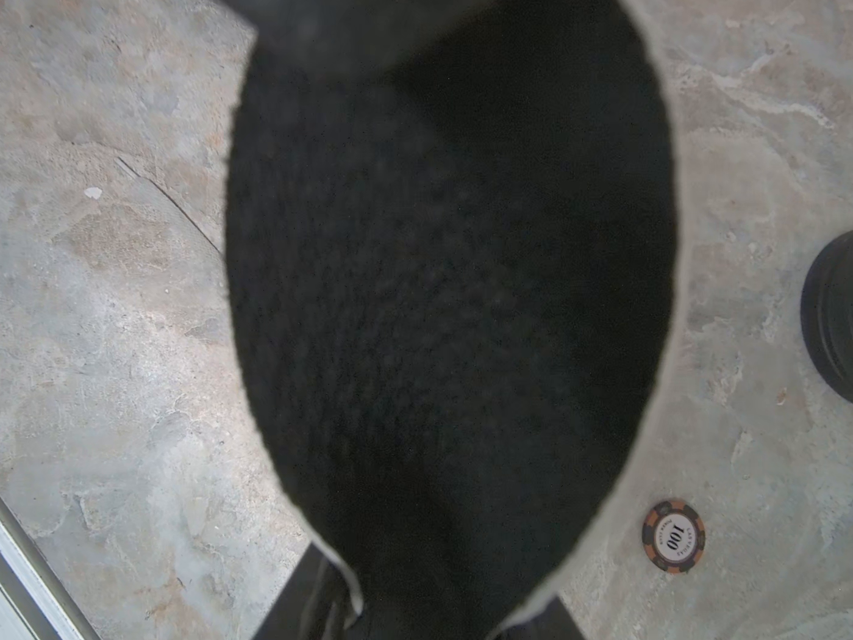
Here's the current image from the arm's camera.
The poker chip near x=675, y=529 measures 4 cm across.
